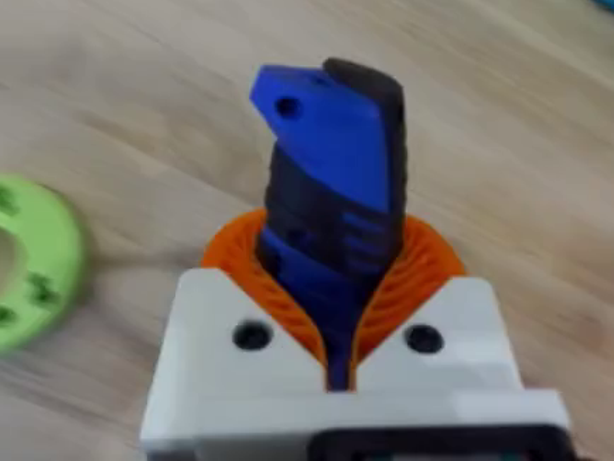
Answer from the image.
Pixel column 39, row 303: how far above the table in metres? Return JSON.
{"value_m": 0.020}

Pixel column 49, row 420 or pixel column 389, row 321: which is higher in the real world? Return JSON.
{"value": "pixel column 389, row 321"}

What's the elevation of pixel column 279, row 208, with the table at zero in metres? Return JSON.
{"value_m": 0.164}

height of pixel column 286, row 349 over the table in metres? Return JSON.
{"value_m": 0.189}

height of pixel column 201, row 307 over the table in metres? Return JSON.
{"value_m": 0.175}

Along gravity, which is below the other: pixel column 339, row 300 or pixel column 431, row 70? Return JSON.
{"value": "pixel column 431, row 70"}

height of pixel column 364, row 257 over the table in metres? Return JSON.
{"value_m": 0.165}

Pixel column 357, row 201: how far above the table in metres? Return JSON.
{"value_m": 0.175}

